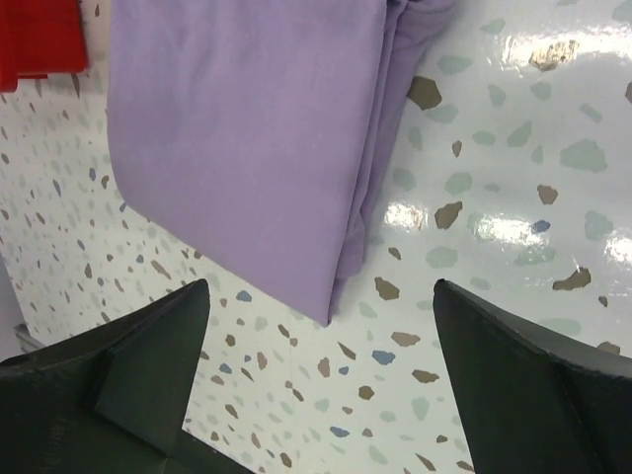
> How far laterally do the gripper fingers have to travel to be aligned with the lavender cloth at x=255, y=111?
4.2 centimetres to the left.
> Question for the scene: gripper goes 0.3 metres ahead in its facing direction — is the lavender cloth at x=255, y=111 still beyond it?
Nope.
